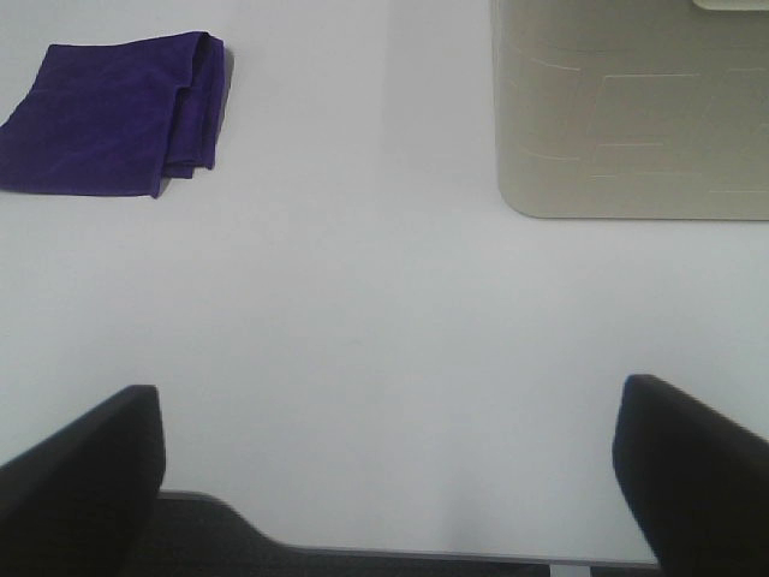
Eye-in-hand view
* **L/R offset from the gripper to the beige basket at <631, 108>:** 14 centimetres to the right.
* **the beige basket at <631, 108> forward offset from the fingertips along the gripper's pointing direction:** 23 centimetres.
